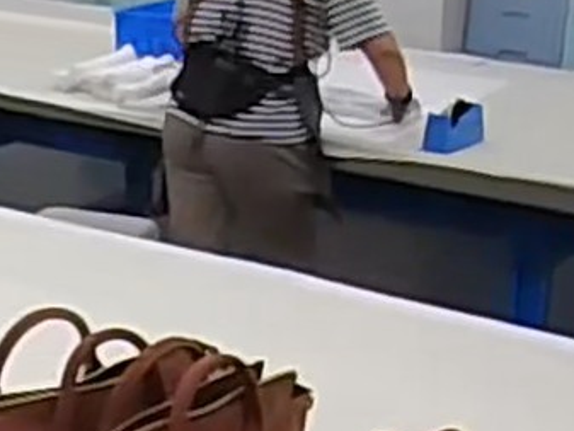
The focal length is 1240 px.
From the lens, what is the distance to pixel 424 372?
1.724 m

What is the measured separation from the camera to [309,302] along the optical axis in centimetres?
182.5

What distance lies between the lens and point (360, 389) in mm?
1743

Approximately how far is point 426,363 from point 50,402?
2.664ft

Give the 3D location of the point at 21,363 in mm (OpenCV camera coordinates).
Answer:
(-227, 128, 1078)

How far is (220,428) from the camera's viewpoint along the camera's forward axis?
3.360 feet

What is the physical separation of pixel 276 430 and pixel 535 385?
643mm

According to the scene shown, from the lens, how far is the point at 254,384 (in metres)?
1.057

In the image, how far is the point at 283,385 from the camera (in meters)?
1.099

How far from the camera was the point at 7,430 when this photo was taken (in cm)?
100.3

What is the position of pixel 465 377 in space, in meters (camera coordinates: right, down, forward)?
(0.248, 0.225, 1.696)

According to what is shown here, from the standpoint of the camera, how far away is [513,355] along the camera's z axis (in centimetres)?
167.1

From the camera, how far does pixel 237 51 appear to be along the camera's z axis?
9.723 feet

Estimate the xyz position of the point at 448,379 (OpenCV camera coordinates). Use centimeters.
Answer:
(22.5, 22.8, 170.4)

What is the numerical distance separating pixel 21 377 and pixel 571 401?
797mm
